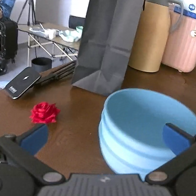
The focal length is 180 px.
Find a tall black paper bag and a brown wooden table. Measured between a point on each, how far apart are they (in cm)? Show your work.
Tall black paper bag: at (112, 28), depth ~ 40.1 cm
Brown wooden table: at (167, 84), depth ~ 60.3 cm
Difference across the image ~ 24.0 cm
Depth difference = 60.3 - 40.1 = 20.2 cm
Straight-line distance = sqrt(difference across the image**2 + depth difference**2) = sqrt(24.0**2 + 20.2**2) = 31.4 cm
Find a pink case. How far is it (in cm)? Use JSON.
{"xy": [184, 45], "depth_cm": 66.8}
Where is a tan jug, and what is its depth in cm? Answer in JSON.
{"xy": [149, 38], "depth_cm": 60.5}
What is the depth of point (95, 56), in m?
0.44
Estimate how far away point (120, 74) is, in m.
0.43
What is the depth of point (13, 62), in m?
2.10
